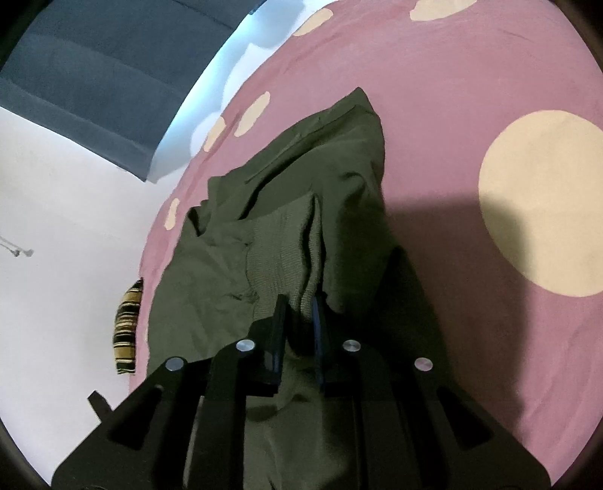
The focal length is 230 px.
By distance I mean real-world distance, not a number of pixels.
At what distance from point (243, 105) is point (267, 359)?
21.75 inches

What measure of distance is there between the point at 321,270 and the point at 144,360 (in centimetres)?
70.8

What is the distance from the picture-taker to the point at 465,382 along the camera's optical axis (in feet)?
0.23

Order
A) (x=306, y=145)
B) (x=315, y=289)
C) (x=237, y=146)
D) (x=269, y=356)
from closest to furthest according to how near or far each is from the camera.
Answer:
(x=269, y=356)
(x=315, y=289)
(x=306, y=145)
(x=237, y=146)

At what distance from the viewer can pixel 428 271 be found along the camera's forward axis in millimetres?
106

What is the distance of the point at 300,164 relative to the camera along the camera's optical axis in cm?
18.4

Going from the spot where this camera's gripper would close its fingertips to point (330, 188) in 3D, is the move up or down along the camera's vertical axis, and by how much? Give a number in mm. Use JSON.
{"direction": "up", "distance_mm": 73}

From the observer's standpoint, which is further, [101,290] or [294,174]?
[101,290]

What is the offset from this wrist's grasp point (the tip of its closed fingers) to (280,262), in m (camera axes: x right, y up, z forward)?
(-0.015, 0.023, 0.027)

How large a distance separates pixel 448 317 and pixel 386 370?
5.0cm

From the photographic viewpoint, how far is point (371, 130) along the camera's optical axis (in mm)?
159

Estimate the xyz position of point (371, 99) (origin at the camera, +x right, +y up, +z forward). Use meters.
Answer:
(0.066, 0.133, 0.182)

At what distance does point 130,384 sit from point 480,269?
1.29 metres

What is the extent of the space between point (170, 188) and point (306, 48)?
2.992 ft

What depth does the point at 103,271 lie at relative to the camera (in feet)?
3.36

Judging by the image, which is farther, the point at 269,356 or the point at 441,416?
the point at 269,356

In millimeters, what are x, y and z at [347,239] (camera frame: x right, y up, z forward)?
(26, 2, 130)

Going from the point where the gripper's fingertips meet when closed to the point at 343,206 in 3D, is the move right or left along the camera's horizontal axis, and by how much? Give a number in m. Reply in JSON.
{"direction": "right", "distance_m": 0.025}

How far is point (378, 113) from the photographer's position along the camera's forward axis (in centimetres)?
16.9

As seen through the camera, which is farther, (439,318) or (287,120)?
(287,120)

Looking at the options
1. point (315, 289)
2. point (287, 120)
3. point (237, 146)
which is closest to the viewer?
point (315, 289)

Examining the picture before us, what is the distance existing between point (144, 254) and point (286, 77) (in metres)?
1.08

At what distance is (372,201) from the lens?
0.460 ft

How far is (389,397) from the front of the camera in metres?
0.05

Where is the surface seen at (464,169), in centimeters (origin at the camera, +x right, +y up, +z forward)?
(9.2, 4.2, 10.4)

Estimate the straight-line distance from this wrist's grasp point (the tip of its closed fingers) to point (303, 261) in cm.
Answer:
2.7

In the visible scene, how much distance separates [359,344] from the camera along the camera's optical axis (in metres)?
0.08
